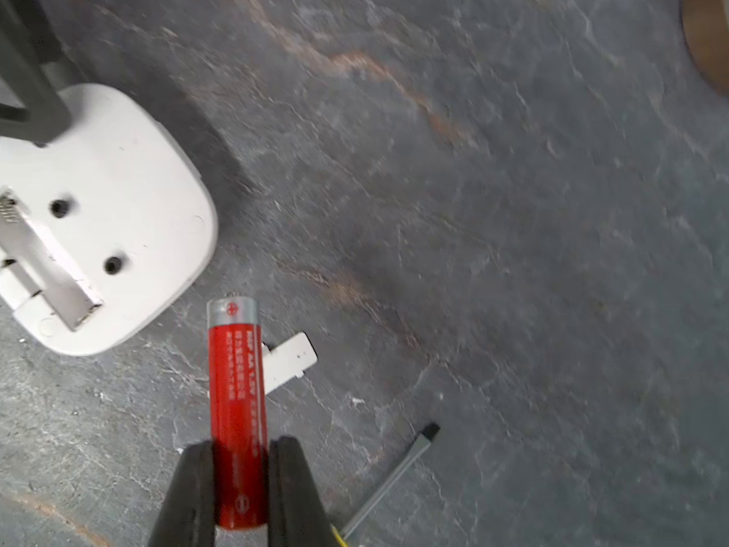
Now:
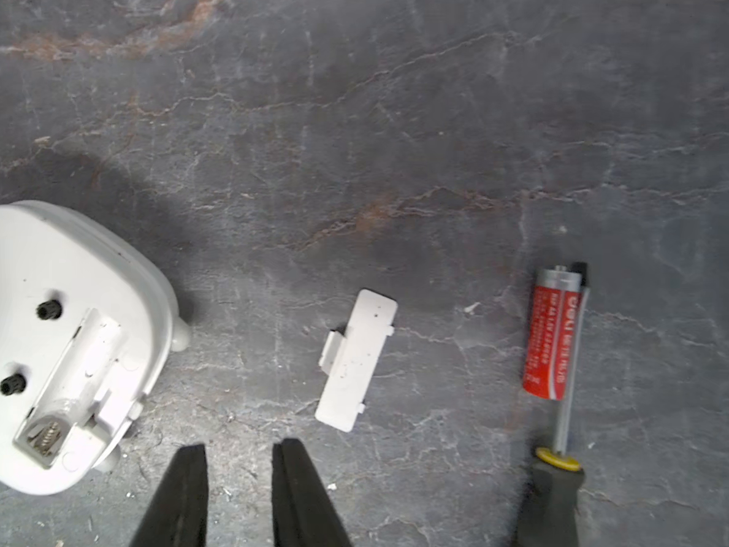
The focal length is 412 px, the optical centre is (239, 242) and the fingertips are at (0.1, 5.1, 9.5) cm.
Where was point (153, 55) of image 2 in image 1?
[290, 56]
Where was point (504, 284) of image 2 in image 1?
[386, 402]
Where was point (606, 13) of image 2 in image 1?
[549, 290]
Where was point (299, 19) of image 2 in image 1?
[394, 127]
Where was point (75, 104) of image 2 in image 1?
[212, 33]
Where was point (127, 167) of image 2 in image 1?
[213, 109]
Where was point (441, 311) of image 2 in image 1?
[338, 388]
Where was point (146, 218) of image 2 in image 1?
[199, 156]
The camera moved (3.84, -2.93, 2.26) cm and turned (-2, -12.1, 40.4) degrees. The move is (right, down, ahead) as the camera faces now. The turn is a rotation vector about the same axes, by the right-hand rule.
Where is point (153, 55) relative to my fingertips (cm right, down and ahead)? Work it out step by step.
Same point in image 1: (290, 56)
Lens distortion: small, but non-square pixels can throw off triangulation
Depth by eye ~ 18.4 cm
Right of the camera ~ -3.8 cm
Down from the camera ~ -7.8 cm
From the fingertips = (right, down, depth) - fingertips = (-3.8, -7.8, 18.4) - (0.1, 5.1, 9.5) = (-3.9, -12.9, 8.9) cm
Between the fingers? no
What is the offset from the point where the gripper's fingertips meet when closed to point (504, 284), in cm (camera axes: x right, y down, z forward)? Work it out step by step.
Same point in image 1: (386, 402)
Lens distortion: small, but non-square pixels can throw off triangulation
Depth by eye ~ 17.5 cm
Right of the camera = (x - centre x) * depth / focal length = (504 - 239) * 17.5 / 412 = 11.3 cm
Down from the camera = (y - centre y) * depth / focal length = (284 - 242) * 17.5 / 412 = 1.8 cm
From the fingertips = (right, down, depth) - fingertips = (11.3, 1.8, 17.5) - (0.1, 5.1, 9.5) = (11.2, -3.3, 8.0) cm
Between the fingers? no
